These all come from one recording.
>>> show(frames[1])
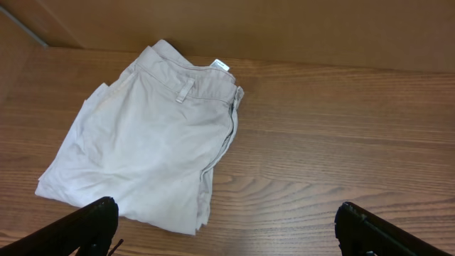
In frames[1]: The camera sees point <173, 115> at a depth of 38.9 cm.
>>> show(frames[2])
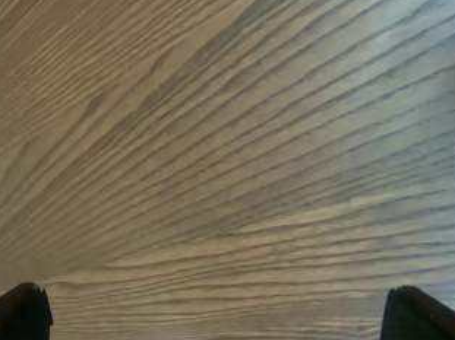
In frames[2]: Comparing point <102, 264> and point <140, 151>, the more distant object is point <102, 264>.
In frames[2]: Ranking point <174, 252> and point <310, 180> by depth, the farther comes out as point <174, 252>.
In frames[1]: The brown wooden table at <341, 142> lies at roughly 41.6 cm from the camera.
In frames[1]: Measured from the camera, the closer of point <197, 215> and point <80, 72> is point <197, 215>.
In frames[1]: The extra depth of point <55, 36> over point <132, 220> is 12.5 cm.
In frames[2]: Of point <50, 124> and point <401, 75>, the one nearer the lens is point <401, 75>.
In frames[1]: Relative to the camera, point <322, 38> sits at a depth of 41.5 cm.
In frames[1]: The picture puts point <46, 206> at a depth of 37.7 cm.
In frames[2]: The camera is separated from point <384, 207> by 24.7 cm.
